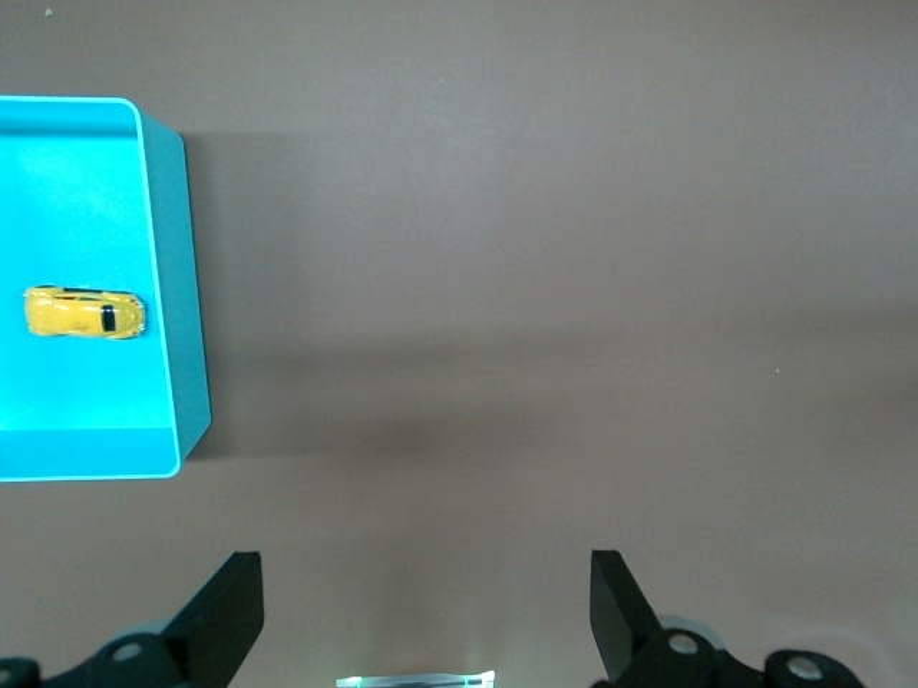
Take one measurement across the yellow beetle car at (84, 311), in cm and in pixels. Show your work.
True size ≈ 4.5 cm
Opposite edges: (83, 335), (85, 290)
Apparent size = √((85 - 83)² + (335 - 290)²) = 45 px
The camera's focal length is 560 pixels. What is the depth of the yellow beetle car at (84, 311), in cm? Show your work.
Depth = focal length × true size / apparent size = 560 × 4.5 / 45 = 56.0 cm
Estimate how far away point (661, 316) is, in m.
0.60
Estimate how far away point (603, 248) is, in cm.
57.6
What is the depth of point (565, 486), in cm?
63.8
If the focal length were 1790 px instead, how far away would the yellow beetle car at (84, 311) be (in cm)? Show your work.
Depth = focal length × true size / apparent size = 1790 × 4.5 / 45 = 179.0 cm
